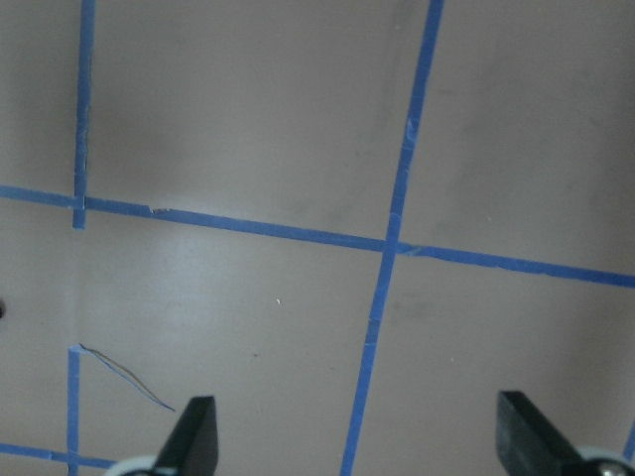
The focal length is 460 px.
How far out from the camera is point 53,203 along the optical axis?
0.362m

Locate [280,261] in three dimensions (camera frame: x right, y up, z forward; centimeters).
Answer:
(-3.1, -1.9, 36.8)

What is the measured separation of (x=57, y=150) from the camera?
353 millimetres

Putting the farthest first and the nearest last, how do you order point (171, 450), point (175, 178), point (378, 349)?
point (378, 349) → point (175, 178) → point (171, 450)

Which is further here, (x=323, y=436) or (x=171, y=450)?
(x=323, y=436)

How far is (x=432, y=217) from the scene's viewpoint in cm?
35.5

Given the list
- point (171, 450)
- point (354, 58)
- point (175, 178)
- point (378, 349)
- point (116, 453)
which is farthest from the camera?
point (116, 453)

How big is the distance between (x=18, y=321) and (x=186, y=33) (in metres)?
0.275

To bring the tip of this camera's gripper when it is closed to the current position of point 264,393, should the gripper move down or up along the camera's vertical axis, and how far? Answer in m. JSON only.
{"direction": "down", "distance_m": 0.076}

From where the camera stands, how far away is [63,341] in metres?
0.390

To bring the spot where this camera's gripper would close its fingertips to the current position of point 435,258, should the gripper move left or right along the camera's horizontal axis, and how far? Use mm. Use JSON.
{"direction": "right", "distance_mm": 79}

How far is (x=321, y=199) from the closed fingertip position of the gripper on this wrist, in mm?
214

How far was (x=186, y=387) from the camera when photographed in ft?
1.303

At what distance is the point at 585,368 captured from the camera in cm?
38.1

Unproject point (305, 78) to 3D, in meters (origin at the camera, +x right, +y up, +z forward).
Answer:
(-0.010, 0.115, 0.334)

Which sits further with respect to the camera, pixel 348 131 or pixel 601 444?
pixel 601 444

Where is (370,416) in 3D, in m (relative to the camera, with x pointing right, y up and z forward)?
(0.044, -0.153, 0.398)

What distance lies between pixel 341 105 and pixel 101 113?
0.180 m

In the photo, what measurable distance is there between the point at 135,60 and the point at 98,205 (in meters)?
0.114

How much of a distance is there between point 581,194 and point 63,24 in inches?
15.83

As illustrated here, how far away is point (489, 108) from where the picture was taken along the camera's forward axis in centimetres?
33.5

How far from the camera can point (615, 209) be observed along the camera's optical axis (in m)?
0.349

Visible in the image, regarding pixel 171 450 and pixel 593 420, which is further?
pixel 593 420

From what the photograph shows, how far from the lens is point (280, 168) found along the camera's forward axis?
1.149 ft

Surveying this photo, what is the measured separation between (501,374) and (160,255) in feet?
0.974

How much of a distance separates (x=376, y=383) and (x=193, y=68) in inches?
11.33

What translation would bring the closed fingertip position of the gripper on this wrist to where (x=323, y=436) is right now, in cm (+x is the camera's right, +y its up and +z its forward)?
(-0.8, -11.7, 24.4)
